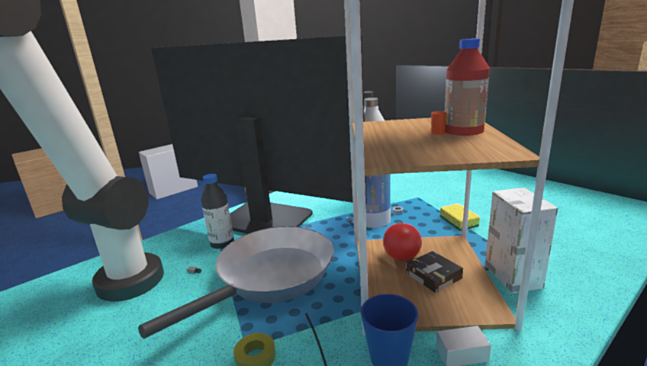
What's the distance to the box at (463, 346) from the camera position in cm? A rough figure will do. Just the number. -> 55
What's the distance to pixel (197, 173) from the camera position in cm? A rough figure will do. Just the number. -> 109
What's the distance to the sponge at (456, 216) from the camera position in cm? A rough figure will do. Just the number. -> 92
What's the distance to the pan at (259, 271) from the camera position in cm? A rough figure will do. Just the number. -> 81
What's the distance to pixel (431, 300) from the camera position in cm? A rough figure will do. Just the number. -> 68
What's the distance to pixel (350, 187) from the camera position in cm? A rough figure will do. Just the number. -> 88
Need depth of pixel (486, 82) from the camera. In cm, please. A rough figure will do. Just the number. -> 62
